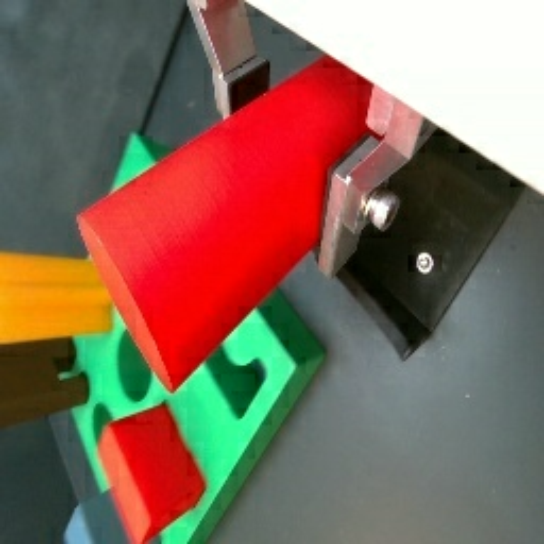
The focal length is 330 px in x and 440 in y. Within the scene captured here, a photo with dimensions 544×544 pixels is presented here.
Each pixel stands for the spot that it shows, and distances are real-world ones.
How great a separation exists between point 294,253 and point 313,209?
1.5 cm

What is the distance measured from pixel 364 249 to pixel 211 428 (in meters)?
0.151

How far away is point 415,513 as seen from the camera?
0.716 ft

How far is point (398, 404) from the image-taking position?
226 millimetres

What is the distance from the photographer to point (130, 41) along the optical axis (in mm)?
344

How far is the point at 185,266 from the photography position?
0.325 ft

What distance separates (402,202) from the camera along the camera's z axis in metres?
0.221

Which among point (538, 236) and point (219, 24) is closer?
point (219, 24)

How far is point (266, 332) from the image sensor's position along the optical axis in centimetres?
22.7

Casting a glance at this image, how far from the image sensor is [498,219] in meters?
0.192

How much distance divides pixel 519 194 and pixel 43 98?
1.402 feet

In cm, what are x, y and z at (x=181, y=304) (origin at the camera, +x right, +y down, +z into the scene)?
(-2.5, 0.7, 9.8)

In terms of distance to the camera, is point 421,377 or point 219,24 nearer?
point 219,24

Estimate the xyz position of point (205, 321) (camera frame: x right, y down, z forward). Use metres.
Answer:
(-0.019, 0.011, 0.104)

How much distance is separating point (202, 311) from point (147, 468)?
6.81 inches

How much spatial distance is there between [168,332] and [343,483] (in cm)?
20.1

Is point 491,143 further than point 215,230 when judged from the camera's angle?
No

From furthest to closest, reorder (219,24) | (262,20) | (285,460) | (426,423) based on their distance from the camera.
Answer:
(262,20) → (285,460) → (426,423) → (219,24)

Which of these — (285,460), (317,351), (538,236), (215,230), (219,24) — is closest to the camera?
(215,230)

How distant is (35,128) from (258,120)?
0.353m

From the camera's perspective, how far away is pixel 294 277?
0.895 ft

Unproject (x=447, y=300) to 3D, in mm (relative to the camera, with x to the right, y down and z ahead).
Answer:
(113, 12, 206)

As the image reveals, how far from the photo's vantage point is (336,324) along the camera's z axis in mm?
252
